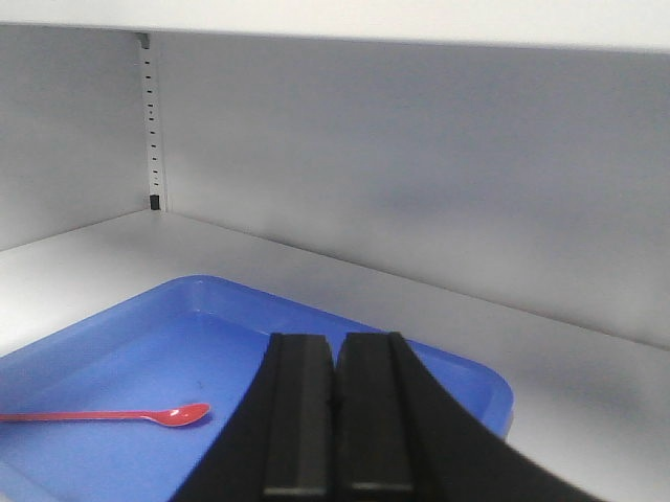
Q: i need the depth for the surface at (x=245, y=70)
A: Roughly 66.7 centimeters.
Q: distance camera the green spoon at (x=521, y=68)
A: I can't tell, because I don't see any green spoon.
